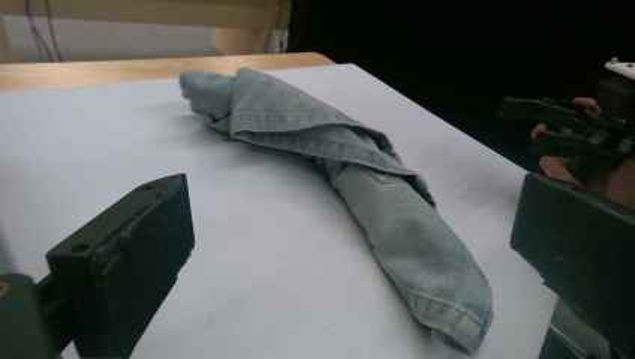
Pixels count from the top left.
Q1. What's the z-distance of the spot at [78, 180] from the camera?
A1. The spot at [78, 180] sits about 26.6cm away.

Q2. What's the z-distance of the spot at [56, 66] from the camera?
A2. The spot at [56, 66] sits about 41.6cm away.

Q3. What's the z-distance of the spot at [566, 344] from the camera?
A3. The spot at [566, 344] sits about 28.2cm away.

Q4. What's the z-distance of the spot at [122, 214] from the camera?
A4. The spot at [122, 214] sits about 6.7cm away.

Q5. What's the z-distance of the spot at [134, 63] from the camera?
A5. The spot at [134, 63] sits about 47.9cm away.

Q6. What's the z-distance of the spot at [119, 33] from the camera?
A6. The spot at [119, 33] sits about 184.7cm away.

